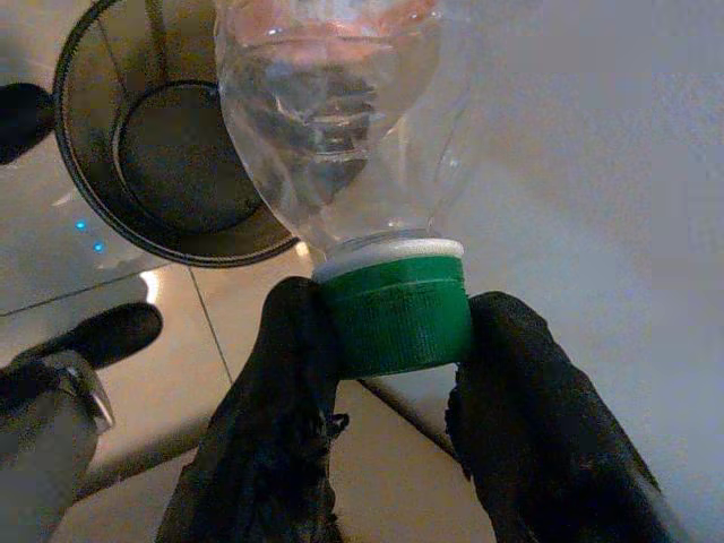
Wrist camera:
The spot at pixel <137, 208> and the green cap located at <396, 310> differ in depth, and the closer of them is the green cap located at <396, 310>.
The spot at pixel <101, 388> and the spot at pixel <163, 104> differ in depth, and the closer of them is the spot at pixel <101, 388>.
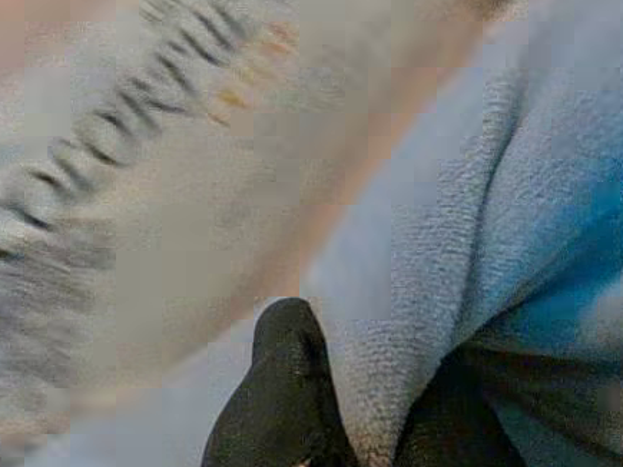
The blue fabric located at <585, 217> and the spot at pixel <214, 209> differ in depth, and the closer of them is the blue fabric located at <585, 217>.
The spot at pixel <450, 383> and the spot at pixel <62, 63> differ in depth, and the closer of them is the spot at pixel <450, 383>.
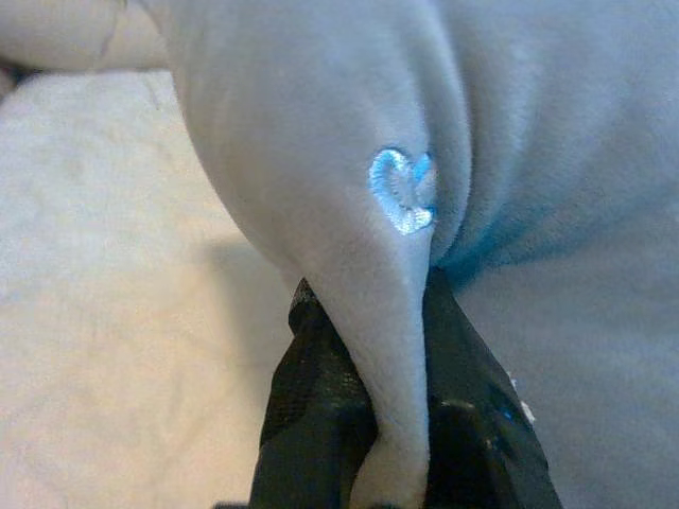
The spot at pixel <358, 314> and the spot at pixel <3, 226> differ in depth, and the closer of them is the spot at pixel <358, 314>.
The small blue embroidered heart located at <400, 192> and the spot at pixel <528, 336> differ in depth, and the closer of them is the small blue embroidered heart located at <400, 192>.
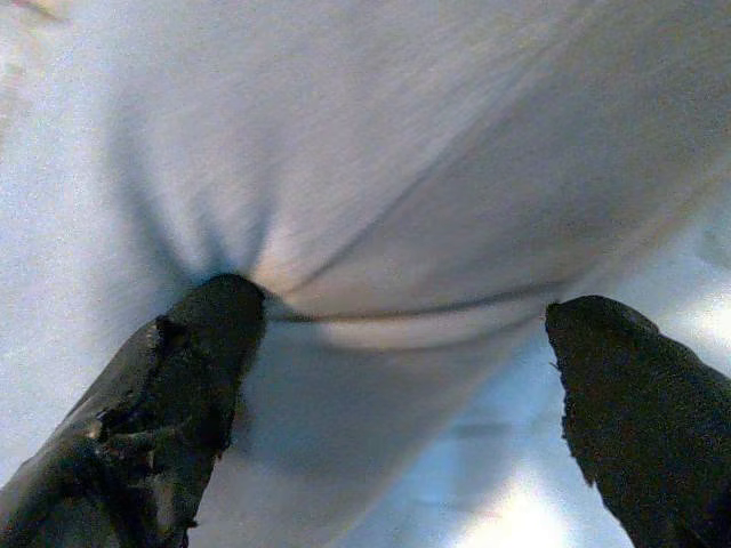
The spot at pixel <182, 281> and the spot at pixel <649, 472> differ in depth, and the closer of them is the spot at pixel <649, 472>.
